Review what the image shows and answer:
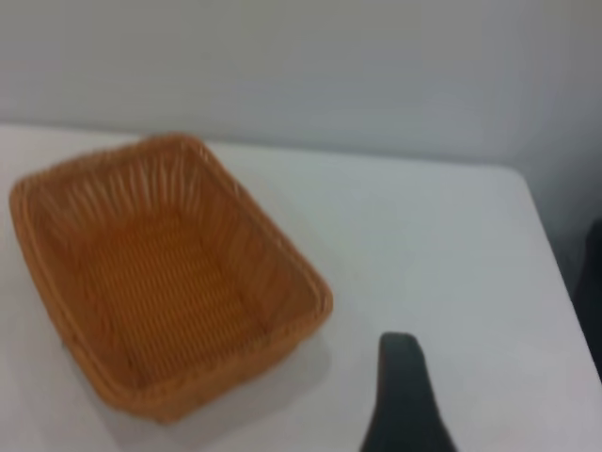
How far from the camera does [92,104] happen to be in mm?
709

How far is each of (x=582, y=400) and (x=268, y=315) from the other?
0.997 feet

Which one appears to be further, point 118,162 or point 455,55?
point 455,55

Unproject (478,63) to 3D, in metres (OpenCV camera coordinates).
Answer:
(0.212, -0.194, 0.669)

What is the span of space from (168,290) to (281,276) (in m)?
0.129

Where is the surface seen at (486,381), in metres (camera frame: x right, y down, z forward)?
(0.180, 0.143, 0.545)

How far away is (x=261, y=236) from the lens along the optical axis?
54.5 cm

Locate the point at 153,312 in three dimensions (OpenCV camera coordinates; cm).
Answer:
(-13.9, 8.0, 56.4)

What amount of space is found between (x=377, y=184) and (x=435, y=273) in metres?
0.158

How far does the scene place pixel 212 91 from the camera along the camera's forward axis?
695 millimetres

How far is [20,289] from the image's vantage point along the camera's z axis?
585mm

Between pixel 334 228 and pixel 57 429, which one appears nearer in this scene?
pixel 57 429

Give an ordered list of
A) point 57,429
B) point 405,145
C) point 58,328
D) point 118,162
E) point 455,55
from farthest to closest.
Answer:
point 405,145 > point 455,55 > point 118,162 > point 57,429 > point 58,328

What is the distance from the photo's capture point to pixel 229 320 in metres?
0.563

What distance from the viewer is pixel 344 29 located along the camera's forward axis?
63.3 cm

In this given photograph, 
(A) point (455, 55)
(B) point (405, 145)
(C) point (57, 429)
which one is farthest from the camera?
(B) point (405, 145)

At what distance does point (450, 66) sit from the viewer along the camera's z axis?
0.671 m

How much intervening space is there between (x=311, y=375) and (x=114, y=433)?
17.9 cm

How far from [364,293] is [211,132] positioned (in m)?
0.298

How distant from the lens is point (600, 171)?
803 mm

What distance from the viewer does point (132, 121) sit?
0.728m

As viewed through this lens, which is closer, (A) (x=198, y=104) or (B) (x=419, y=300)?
(B) (x=419, y=300)

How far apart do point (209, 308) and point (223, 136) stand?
26.8 cm
